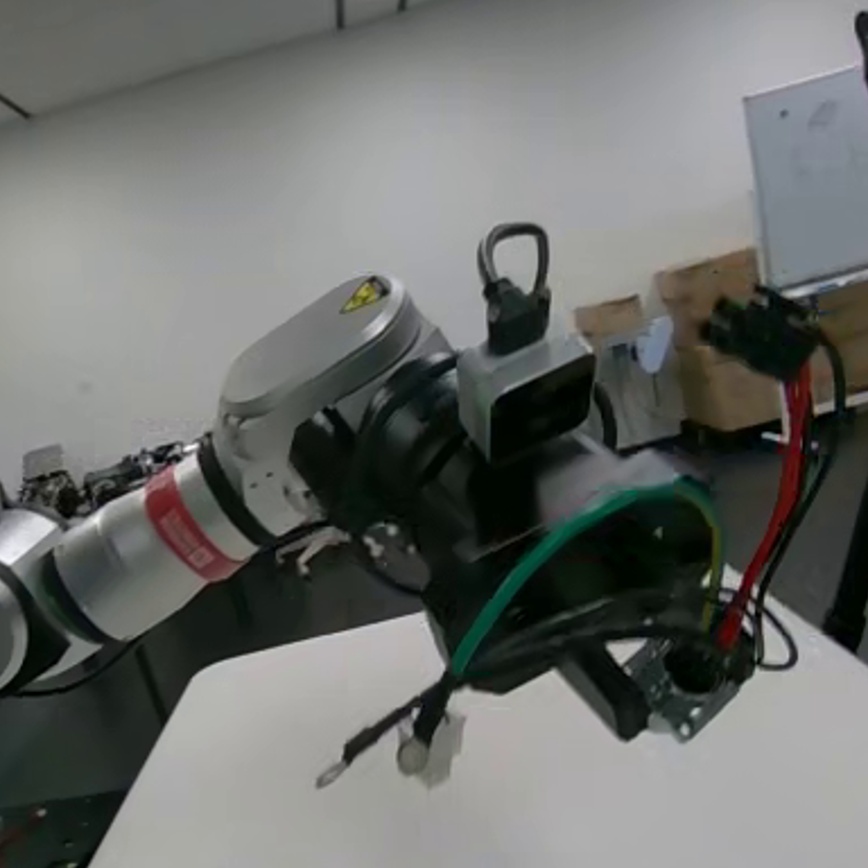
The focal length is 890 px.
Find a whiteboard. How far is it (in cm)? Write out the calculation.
Position in the image: (823, 179)
Opposite edges: (794, 83), (850, 277)
Span in pixels = sqrt((850 - 794)**2 + (277 - 83)**2) = 202 px
Real span ~ 97.7 cm
Depth = focal length * real span / span in pixels = 890 * 97.7 / 202 = 430.5 cm
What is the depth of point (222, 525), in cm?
47.8
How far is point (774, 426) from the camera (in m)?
5.070
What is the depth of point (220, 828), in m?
0.802
